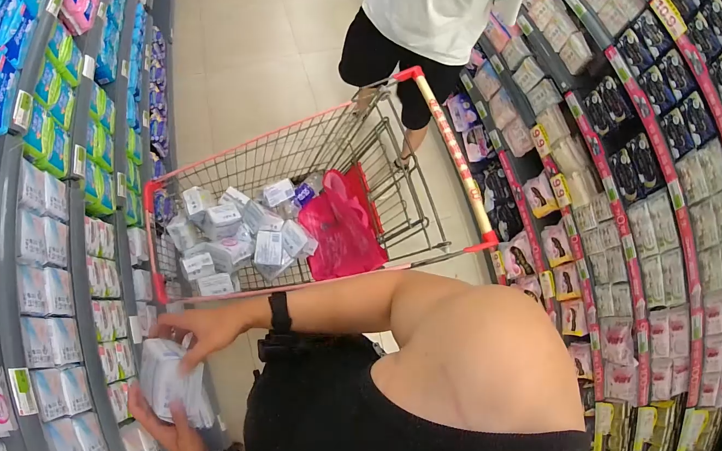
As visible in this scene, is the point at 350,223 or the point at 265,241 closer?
the point at 265,241

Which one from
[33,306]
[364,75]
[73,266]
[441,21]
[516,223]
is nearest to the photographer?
[33,306]

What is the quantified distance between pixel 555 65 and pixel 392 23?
1.951 ft

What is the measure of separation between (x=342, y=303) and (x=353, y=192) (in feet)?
1.886

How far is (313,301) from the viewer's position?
443 millimetres

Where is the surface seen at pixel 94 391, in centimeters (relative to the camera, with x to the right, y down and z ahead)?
(-50.2, 36.8, 45.7)

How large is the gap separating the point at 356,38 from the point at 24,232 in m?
1.133

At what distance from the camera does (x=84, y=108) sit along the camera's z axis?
1.947 feet

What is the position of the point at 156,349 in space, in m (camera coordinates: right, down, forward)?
(-0.271, 0.185, 0.381)

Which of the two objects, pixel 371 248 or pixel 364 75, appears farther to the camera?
pixel 364 75

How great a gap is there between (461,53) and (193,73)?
1.541 metres

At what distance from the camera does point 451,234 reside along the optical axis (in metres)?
1.453

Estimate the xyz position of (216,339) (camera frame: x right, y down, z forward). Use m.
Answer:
(-0.180, 0.156, 0.392)

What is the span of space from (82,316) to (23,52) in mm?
565

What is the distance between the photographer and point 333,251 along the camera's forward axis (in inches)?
44.10

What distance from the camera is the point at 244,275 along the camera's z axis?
3.312 feet

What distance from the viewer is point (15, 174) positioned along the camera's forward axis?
336 mm

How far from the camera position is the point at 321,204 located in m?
1.166

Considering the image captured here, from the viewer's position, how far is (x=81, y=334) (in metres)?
0.481

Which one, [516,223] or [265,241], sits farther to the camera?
[516,223]

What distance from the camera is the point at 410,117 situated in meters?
1.297

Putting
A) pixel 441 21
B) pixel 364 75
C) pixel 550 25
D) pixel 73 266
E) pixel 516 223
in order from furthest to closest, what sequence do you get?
1. pixel 516 223
2. pixel 364 75
3. pixel 550 25
4. pixel 441 21
5. pixel 73 266

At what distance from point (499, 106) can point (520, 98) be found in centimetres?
14.2
